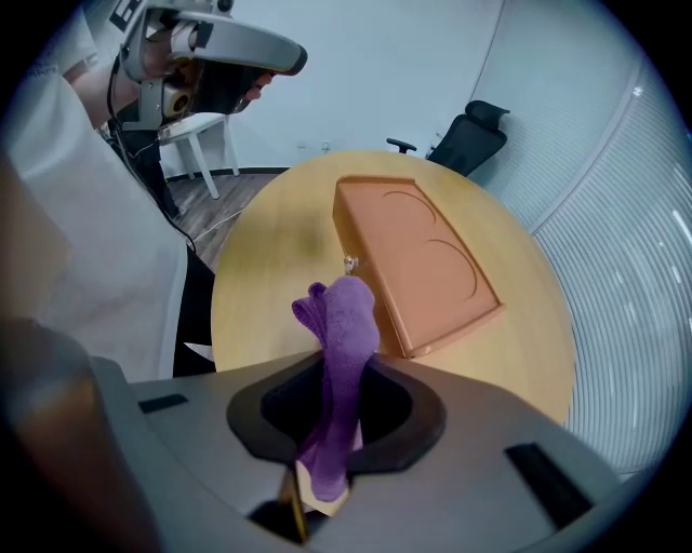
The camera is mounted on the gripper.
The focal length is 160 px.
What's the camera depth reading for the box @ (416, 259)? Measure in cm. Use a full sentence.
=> In this image, the depth of the box @ (416, 259) is roughly 17.6 cm.
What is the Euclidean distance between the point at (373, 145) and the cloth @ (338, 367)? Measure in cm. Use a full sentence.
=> The direct distance between the point at (373, 145) and the cloth @ (338, 367) works out to 198.0 cm.
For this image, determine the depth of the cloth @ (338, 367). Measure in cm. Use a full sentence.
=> The range from the camera to the cloth @ (338, 367) is 7.9 cm.
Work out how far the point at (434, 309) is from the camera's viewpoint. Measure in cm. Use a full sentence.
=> The point at (434, 309) lies at roughly 14.7 cm from the camera.
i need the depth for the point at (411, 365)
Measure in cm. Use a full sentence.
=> The point at (411, 365) sits 7.3 cm from the camera.
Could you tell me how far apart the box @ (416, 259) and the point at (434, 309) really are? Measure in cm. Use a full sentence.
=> The real-world distance between the box @ (416, 259) and the point at (434, 309) is approximately 5.9 cm.
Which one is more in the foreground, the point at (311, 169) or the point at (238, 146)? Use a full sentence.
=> Comparing the point at (311, 169) with the point at (238, 146), the nearer to the camera is the point at (311, 169).
